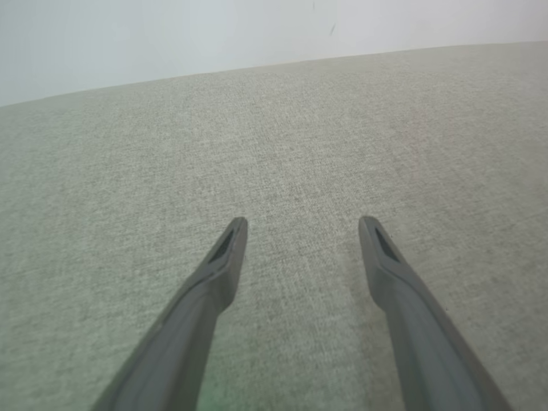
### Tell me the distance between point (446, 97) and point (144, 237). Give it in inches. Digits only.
9

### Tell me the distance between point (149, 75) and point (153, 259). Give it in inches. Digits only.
17

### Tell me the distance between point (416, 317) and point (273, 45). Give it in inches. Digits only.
20

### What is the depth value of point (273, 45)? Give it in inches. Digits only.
19

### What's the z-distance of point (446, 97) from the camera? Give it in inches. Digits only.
8

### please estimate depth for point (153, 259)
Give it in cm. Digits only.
12

